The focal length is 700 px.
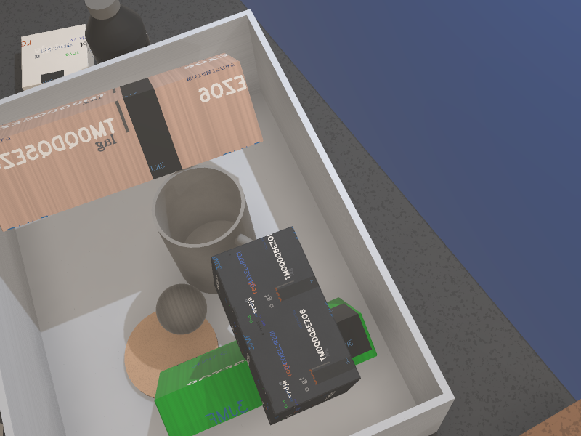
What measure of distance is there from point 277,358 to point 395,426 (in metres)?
0.093

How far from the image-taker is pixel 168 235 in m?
0.633

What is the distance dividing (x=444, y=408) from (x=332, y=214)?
0.674 ft

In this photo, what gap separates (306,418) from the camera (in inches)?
23.63

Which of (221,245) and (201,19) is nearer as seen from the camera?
(221,245)

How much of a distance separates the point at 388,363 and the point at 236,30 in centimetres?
34.2

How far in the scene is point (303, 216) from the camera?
69.1 cm

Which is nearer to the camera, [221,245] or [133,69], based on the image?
[221,245]

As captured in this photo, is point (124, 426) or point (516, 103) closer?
point (124, 426)

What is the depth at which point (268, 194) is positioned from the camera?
70.5 cm

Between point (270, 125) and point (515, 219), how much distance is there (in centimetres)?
50.1

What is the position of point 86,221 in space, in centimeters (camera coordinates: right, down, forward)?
(-20.6, 0.4, 70.7)

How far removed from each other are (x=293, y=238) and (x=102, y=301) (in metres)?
0.242

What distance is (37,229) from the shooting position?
2.322 ft

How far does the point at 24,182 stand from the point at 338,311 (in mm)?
277

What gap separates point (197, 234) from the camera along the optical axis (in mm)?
686

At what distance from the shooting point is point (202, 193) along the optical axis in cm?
64.3

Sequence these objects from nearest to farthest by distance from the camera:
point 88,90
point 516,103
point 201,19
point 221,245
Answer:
point 221,245 < point 88,90 < point 201,19 < point 516,103

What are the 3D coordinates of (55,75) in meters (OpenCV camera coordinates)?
(-0.257, -0.155, 0.769)

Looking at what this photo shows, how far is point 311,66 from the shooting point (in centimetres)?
152.4

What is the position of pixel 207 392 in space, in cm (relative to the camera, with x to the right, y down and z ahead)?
(-6.3, 13.2, 53.2)

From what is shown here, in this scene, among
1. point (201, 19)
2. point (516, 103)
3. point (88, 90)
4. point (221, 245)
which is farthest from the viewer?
point (516, 103)

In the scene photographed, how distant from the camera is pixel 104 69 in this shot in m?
0.649
